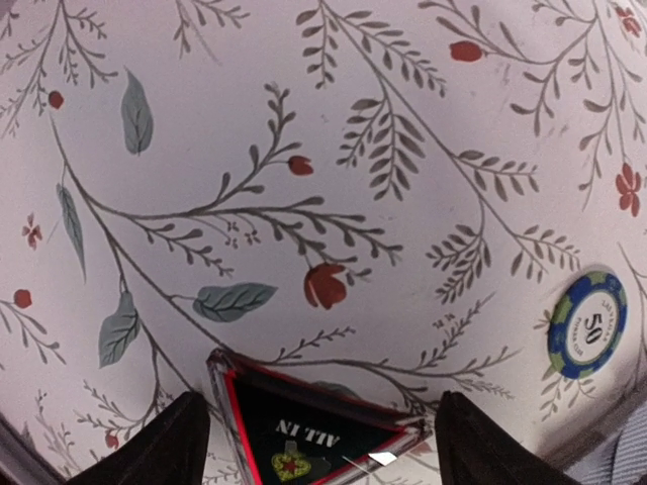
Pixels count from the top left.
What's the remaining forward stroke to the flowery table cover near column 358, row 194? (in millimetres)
23 millimetres forward.
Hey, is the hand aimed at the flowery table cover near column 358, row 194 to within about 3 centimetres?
No
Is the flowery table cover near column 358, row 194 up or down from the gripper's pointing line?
Up.
